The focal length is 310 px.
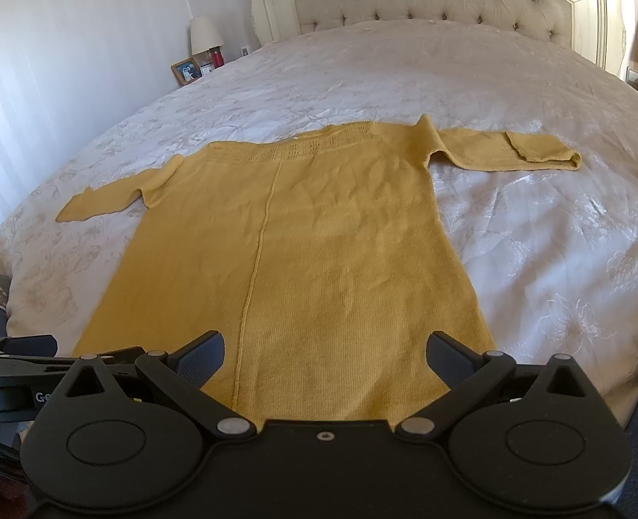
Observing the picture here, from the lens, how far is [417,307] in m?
0.238

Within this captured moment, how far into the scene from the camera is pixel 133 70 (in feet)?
4.227

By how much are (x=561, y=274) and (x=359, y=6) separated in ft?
4.763

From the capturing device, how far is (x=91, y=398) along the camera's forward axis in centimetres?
5.5

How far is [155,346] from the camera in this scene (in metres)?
0.250

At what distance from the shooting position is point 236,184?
16.26 inches

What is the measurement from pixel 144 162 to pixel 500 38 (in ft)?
3.789

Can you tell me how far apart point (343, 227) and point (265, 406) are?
186 millimetres

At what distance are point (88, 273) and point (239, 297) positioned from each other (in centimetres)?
26.5

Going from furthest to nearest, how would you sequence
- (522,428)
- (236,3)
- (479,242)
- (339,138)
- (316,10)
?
(236,3)
(316,10)
(339,138)
(479,242)
(522,428)

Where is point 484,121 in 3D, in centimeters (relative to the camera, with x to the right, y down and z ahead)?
(28.8, -24.2, 45.1)

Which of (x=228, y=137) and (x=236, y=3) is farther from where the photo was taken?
(x=236, y=3)

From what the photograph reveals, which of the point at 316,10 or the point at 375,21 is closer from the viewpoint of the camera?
the point at 375,21

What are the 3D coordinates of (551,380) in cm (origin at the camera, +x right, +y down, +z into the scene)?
(6.2, 3.2, 6.2)

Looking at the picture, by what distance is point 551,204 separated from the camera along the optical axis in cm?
27.9

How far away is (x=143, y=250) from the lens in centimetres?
35.4

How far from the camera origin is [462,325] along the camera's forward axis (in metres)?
0.217

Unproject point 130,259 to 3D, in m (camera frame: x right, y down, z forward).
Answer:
(-0.242, -0.001, 0.347)

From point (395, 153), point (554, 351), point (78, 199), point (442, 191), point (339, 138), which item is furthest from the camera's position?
point (78, 199)

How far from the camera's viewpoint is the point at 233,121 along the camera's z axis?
611 mm

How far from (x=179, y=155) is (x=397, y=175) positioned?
0.399m

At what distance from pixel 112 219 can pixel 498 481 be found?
1.827ft

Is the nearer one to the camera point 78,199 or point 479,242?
point 479,242
